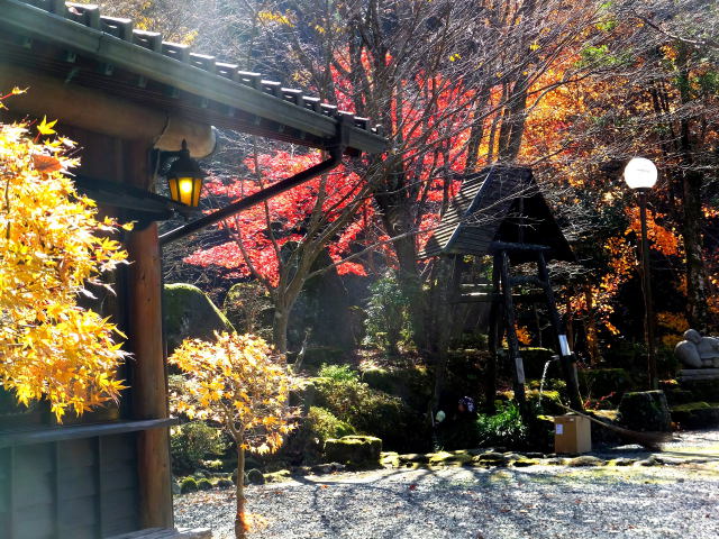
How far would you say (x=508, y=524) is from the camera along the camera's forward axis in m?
6.73

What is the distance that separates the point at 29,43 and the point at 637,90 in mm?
17135

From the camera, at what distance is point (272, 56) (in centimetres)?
1233

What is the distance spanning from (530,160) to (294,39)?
14.2 ft

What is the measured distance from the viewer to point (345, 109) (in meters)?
12.2

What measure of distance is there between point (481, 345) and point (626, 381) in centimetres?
313

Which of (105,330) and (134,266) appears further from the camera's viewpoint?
(134,266)

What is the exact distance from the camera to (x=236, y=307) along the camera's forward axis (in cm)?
1638

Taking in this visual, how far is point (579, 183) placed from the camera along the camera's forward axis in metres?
18.7

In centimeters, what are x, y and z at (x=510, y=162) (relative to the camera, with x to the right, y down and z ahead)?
(233, -165, 1221)

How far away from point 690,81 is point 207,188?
10.9m

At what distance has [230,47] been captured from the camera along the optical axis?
12.5 m

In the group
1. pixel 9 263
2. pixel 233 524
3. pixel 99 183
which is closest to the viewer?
pixel 9 263

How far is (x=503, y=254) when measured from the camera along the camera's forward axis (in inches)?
502

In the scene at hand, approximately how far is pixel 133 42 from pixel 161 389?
94.0 inches

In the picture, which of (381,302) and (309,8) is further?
(381,302)

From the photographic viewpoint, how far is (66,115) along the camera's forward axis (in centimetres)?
486

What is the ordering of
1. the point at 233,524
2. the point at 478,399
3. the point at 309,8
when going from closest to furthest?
1. the point at 233,524
2. the point at 309,8
3. the point at 478,399

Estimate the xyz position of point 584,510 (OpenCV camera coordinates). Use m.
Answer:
(2.03, 2.18, 7.16)

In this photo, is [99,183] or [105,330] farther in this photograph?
[99,183]

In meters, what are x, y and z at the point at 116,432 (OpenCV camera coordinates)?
(-1.52, 1.02, 4.95)

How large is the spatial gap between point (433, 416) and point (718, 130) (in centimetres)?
1285

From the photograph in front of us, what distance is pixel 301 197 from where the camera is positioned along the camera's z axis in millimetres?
13766
